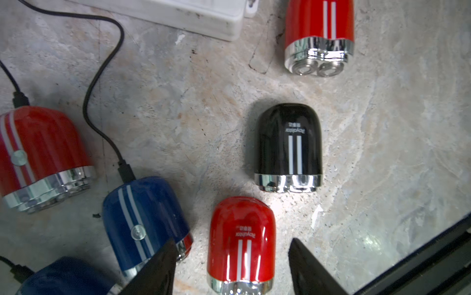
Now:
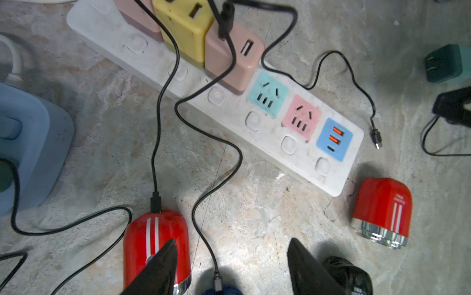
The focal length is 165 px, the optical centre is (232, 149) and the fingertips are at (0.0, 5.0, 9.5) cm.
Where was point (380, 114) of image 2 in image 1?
out of view
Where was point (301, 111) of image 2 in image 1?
out of view
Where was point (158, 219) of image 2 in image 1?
[13, 115]
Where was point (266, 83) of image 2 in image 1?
out of view
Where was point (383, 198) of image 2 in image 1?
[304, 0]
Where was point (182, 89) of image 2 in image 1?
out of view
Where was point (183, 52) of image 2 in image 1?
out of view
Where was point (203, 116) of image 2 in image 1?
out of view
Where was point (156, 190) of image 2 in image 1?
[18, 90]
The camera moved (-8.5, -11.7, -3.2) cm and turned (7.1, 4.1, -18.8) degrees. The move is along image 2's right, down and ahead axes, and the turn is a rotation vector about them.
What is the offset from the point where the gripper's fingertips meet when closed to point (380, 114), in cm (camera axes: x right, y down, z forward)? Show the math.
In image 1: out of view, so can't triangulate
Estimated depth ≈ 22.1 cm
Right of the camera ≈ 19.9 cm
Down from the camera ≈ -4.4 cm
From the fingertips = (right, down, depth) - fingertips = (19.9, -4.4, 22.1) - (0.0, 5.0, 9.5) = (19.9, -9.4, 12.6) cm
Would the fingertips close on that exact spot? no
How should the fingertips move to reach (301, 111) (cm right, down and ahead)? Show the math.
In image 1: out of view, so can't triangulate
Estimated depth ≈ 17.2 cm
Right of the camera ≈ 7.2 cm
Down from the camera ≈ -3.7 cm
From the fingertips = (right, down, depth) - fingertips = (7.2, -3.7, 17.2) - (0.0, 5.0, 9.5) = (7.2, -8.7, 7.7) cm
Would the fingertips close on that exact spot? no
